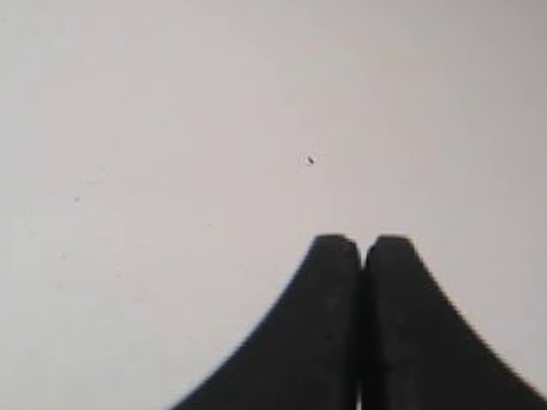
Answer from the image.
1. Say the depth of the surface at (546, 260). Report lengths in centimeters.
It's roughly 36.7 centimeters from the lens.
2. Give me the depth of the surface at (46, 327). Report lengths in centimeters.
36.3 centimeters.
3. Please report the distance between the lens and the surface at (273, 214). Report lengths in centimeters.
The camera is 40.3 centimeters from the surface at (273, 214).
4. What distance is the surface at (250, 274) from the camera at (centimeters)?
The surface at (250, 274) sits about 37.6 centimeters away.
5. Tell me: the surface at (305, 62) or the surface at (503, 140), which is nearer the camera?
Closer: the surface at (503, 140)
